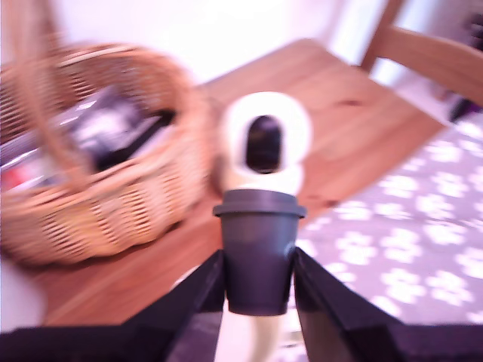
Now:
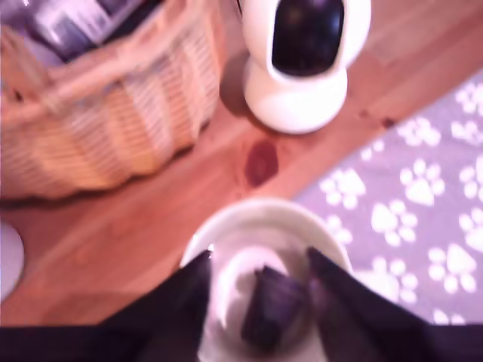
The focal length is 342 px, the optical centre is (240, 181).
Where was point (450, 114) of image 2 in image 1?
[376, 196]
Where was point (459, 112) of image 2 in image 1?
[382, 195]
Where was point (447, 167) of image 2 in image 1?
[375, 236]
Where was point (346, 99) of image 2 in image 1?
[300, 185]
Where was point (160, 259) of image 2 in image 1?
hidden
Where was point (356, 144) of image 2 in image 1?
[307, 220]
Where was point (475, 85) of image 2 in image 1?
[395, 176]
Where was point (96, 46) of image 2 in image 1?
[115, 150]
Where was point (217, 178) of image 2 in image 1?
[200, 246]
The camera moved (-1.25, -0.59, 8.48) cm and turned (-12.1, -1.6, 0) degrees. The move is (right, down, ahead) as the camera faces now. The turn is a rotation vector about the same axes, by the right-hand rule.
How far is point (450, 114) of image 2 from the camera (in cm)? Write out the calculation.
Match in image 1: (376, 196)
Lens distortion: small
Without the rotation = (376, 196) rotated by (12.1, 1.6, 0) degrees = (389, 123)
Disparity in x = 389 − 450 = -61 px
Pixels from centre = 389 − 240 = 149 px
Depth = (focal length × move right − pixels from centre × move ahead) / disparity = (342 × (-1.25) − 149 × 8.48) / (-61) = (-427.5 − 1263.52) / (-61) = -1691.02 / (-61) = 27.7 cm
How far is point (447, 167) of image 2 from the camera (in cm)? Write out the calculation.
Match in image 1: (375, 236)
Lens distortion: small
Without the rotation = (375, 236) rotated by (12.1, 1.6, 0) degrees = (385, 163)
Disparity in x = 385 − 447 = -62 px
Pixels from centre = 385 − 240 = 145 px
Depth = (focal length × move right − pixels from centre × move ahead) / disparity = (342 × (-1.25) − 145 × 8.48) / (-62) = (-427.5 − 1229.6) / (-62) = -1657.1 / (-62) = 26.7 cm
